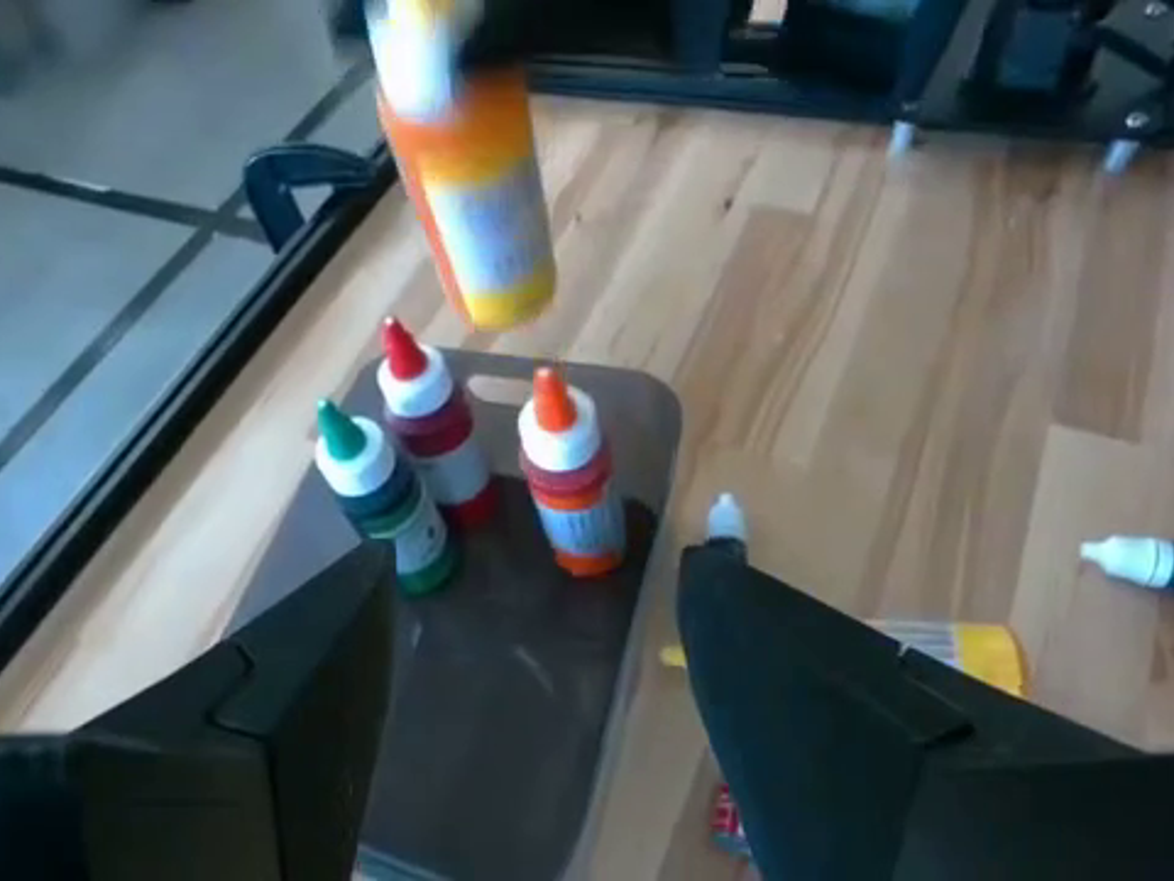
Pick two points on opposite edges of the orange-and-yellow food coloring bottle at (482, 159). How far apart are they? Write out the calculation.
Physical span ~ 3.2 cm
Endpoints: (401, 173), (534, 151)
Apparent span = sqrt((534 - 401)**2 + (173 - 151)**2) = 135 px
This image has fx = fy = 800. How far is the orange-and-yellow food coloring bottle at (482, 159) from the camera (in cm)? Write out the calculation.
Depth = focal length * physical span / apparent span = 800 * 3.2 / 135 = 19.0 cm
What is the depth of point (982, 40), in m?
0.468
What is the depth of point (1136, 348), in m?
0.362
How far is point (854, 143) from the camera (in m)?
0.486
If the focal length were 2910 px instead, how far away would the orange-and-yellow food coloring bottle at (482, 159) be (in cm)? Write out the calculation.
Depth = focal length * physical span / apparent span = 2910 * 3.2 / 135 = 69.0 cm
